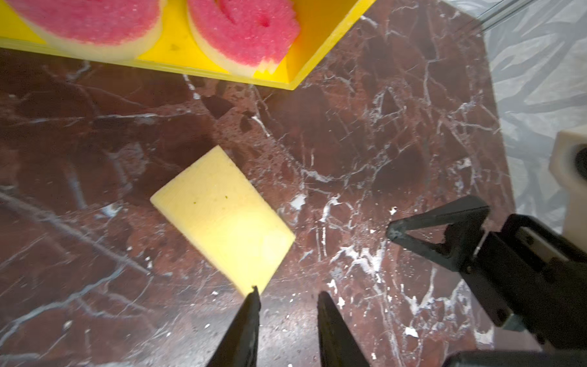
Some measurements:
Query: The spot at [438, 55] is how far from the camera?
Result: 435mm
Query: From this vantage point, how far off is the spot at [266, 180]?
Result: 240mm
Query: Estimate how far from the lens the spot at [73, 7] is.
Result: 139mm
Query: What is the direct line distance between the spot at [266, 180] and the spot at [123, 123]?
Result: 138mm
